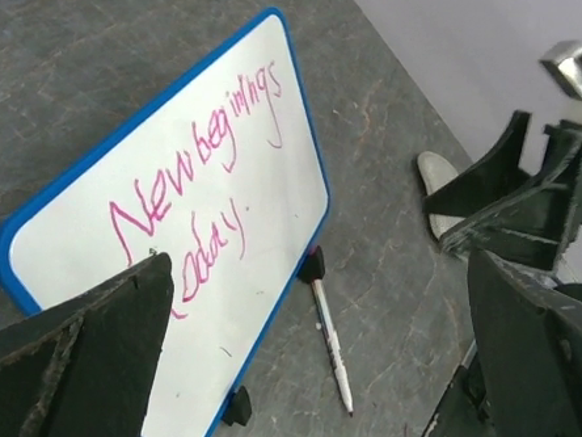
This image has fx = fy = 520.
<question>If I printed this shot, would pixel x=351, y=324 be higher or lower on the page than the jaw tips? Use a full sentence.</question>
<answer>In the shot, pixel x=351, y=324 appears lower than the jaw tips.</answer>
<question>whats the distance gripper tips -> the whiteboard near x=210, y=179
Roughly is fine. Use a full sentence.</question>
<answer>Distance from the claw tips to the whiteboard near x=210, y=179 is estimated at 0.21 meters.</answer>
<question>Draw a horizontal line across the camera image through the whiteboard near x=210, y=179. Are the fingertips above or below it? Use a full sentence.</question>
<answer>In the camera image, the fingertips are below the whiteboard near x=210, y=179.</answer>
